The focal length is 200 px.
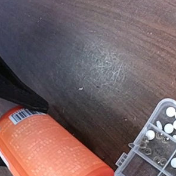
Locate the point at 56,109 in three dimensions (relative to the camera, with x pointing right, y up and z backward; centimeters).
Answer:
(-3.4, -2.4, -21.7)

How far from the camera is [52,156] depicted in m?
0.11

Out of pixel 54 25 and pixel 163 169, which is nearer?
pixel 163 169

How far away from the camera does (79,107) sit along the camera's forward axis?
206 mm

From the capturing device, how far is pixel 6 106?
0.831 feet

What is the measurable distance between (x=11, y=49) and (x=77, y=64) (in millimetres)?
123

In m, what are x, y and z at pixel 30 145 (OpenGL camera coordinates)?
(-0.036, -0.037, -0.121)

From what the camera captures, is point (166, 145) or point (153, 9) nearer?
point (166, 145)

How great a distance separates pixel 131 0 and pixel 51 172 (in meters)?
0.20

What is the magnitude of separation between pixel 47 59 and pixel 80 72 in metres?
0.05

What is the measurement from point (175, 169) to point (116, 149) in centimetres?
5.8

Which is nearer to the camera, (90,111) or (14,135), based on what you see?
(14,135)

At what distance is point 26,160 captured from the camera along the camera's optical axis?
0.380ft

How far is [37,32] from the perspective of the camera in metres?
0.27

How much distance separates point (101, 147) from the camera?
0.18m

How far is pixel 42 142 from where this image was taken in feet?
0.40

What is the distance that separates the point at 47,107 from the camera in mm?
157
